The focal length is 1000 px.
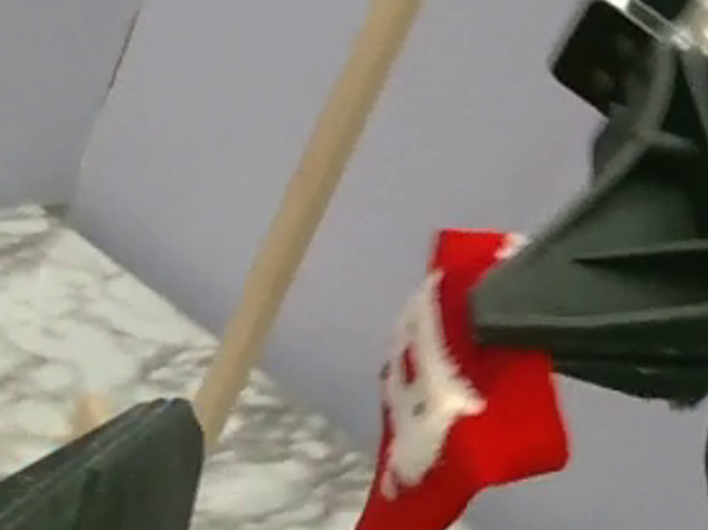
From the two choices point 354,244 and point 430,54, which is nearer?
point 430,54

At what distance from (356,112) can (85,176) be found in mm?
571

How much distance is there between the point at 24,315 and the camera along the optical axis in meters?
0.827

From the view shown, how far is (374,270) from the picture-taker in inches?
34.58

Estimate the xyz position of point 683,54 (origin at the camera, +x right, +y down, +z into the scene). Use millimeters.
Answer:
(101, -65, 296)

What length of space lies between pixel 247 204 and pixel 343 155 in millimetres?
403

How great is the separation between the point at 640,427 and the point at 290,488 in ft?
0.911

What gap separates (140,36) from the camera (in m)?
0.985

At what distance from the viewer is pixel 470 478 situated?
231 millimetres

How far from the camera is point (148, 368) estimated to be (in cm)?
83.1

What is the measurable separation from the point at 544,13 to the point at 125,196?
1.519ft

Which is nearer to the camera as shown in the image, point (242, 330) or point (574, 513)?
point (242, 330)

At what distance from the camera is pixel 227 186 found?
95.2 cm

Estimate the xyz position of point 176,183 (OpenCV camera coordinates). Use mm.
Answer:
(-165, -76, 983)

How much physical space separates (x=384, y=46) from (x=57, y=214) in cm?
60.7

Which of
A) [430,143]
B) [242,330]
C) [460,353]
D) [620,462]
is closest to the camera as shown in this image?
[460,353]

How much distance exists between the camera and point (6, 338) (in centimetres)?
78.6

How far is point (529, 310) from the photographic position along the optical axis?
244 mm

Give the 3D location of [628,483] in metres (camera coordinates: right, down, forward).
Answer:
(0.221, 0.177, 0.778)

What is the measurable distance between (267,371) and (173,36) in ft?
1.062

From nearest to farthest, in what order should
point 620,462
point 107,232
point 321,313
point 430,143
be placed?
point 620,462, point 430,143, point 321,313, point 107,232

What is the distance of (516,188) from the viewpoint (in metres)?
0.801

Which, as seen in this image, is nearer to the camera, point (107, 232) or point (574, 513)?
point (574, 513)
